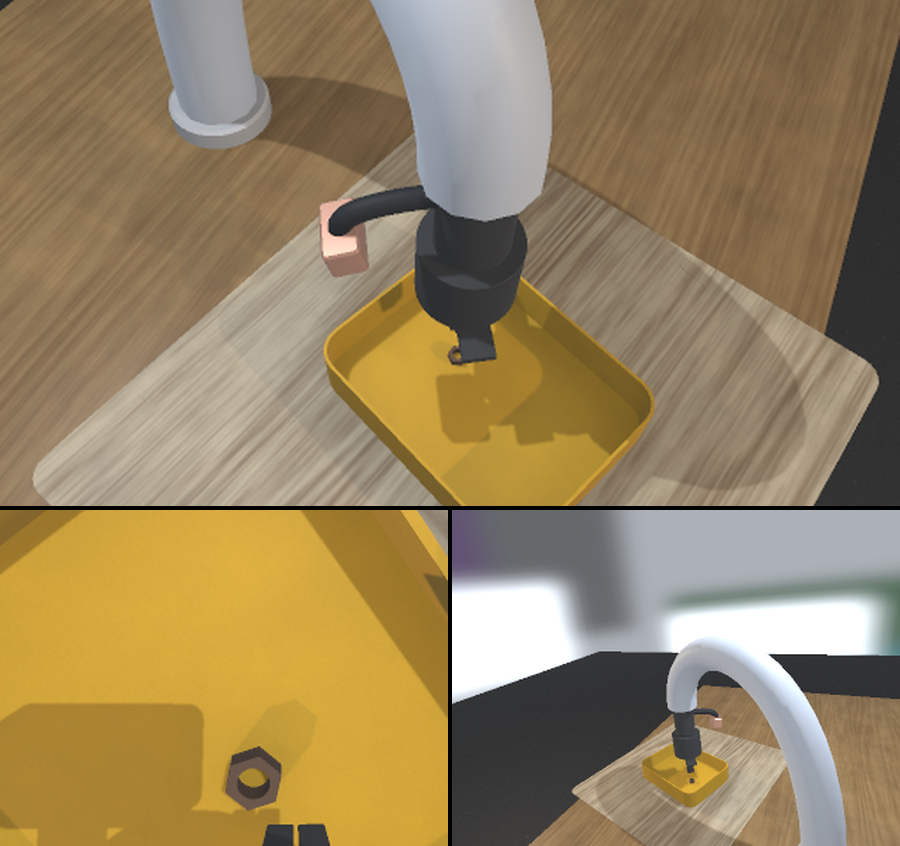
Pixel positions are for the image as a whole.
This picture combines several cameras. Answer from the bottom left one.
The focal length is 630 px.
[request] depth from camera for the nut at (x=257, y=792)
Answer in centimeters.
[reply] 16.4 cm.
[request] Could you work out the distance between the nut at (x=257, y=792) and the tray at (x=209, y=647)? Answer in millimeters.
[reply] 39 mm.
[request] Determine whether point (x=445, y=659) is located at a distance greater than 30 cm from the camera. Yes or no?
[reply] No.
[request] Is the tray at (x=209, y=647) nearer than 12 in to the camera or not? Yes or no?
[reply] Yes.
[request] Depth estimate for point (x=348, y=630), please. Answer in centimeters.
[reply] 15.4 cm.
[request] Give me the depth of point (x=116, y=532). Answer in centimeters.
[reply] 15.1 cm.
